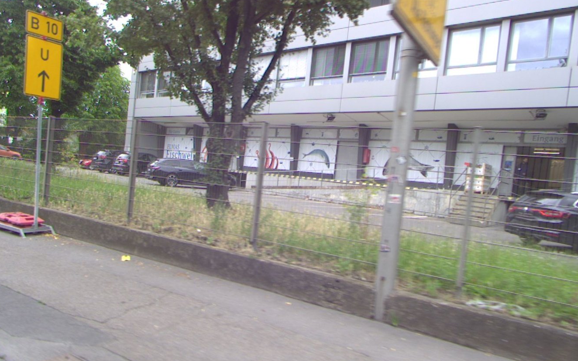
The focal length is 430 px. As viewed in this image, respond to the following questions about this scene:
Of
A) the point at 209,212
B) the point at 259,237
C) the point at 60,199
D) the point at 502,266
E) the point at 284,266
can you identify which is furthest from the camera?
the point at 60,199

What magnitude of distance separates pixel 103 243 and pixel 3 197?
3.76 m

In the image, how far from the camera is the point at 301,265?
4983mm

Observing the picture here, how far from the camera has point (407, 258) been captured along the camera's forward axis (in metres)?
5.05

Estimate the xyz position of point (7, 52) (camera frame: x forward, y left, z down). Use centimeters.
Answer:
(1369, 881, -383)

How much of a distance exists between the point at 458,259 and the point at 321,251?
160cm

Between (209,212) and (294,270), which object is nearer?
(294,270)

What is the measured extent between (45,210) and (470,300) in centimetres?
712

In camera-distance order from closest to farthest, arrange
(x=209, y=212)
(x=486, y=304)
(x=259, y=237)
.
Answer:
(x=486, y=304), (x=259, y=237), (x=209, y=212)

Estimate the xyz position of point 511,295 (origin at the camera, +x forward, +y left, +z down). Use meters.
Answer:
(4.11, -2.15, 1.07)

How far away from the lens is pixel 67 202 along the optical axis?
8.15m

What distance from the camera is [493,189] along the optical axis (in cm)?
1985

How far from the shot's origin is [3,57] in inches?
565

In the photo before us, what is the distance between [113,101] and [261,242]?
175 feet

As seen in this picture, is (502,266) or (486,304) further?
(502,266)

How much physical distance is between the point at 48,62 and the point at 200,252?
418 centimetres

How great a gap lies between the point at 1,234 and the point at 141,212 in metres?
2.24

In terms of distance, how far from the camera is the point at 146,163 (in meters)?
6.61

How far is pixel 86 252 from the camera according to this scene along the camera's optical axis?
636 centimetres

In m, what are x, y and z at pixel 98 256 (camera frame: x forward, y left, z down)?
(6.18, 2.77, 1.06)

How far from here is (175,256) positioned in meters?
5.88

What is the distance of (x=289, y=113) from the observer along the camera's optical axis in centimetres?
2428
